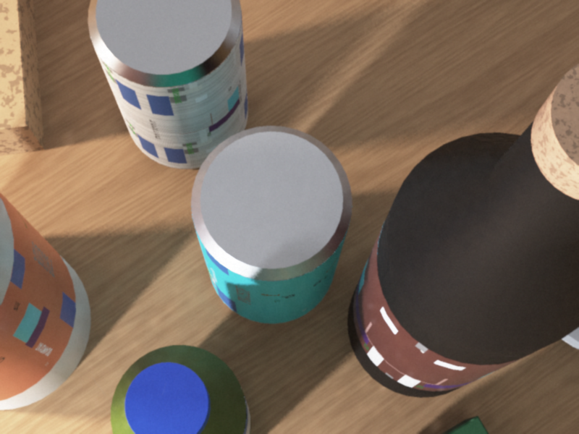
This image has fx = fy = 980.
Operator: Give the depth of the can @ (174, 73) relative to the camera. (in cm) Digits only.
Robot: 41.0
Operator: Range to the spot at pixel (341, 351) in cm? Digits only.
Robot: 50.3
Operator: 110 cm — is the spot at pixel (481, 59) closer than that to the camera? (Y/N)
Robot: Y
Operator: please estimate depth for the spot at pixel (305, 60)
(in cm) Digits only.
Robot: 54.4
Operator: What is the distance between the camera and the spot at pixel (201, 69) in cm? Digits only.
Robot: 41.2
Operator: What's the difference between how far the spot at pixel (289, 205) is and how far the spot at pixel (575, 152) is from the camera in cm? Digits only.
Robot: 18.2
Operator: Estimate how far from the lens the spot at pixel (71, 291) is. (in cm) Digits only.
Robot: 45.8
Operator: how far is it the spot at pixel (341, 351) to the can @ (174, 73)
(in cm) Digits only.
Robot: 17.6
